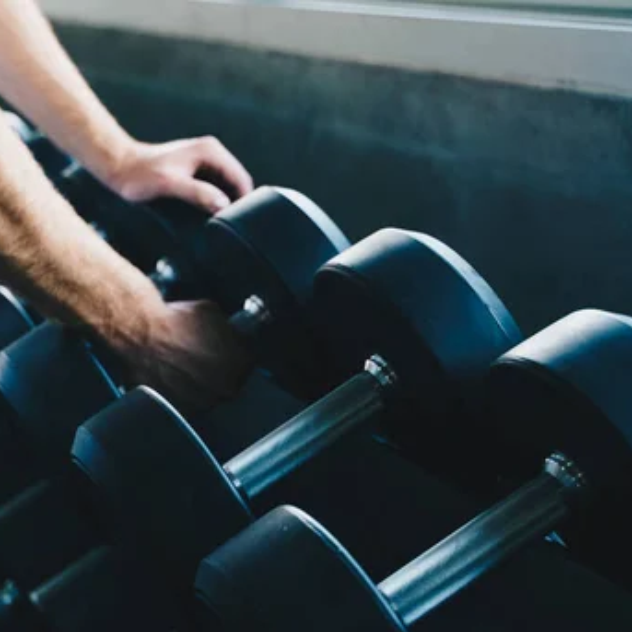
**Question:** For this image, is pixel [437, 28] less than 2 m away from the camera? True or false?
**Answer:** true

**Question:** What's the z-distance of the metal bar at [483, 542] from the camera? Use meters.
**Answer:** around 0.97 m

**Question:** Which has more distance from the camera: pixel [452, 511] or the black dumbbell head at [304, 618]?
**Answer:** pixel [452, 511]

**Question:** For this image, determine the depth of pixel [356, 207]. Use meters.
**Answer:** around 1.36 m

**Question:** Along the viewing direction, how far away is pixel [225, 378]? Use meters.
**Answer:** around 1.13 m

**Question:** The black dumbbell head at [304, 618] and the metal bar at [483, 542]: distance? Use meters.
**Answer:** around 0.15 m

**Question:** What is the Euclidean distance between pixel [437, 28] and pixel [225, 378]? Use meters.
**Answer:** around 0.34 m

